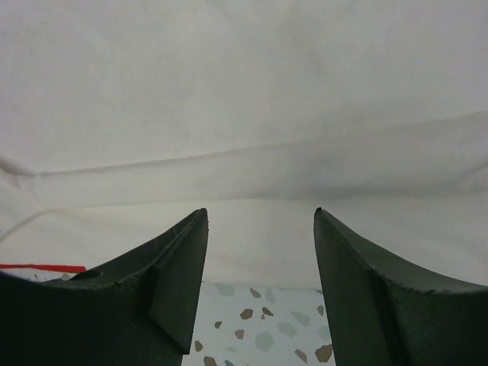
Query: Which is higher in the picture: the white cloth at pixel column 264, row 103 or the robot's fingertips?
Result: The white cloth at pixel column 264, row 103.
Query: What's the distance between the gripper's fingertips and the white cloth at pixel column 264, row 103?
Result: 93 millimetres.
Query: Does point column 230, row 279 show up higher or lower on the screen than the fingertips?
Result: Lower.
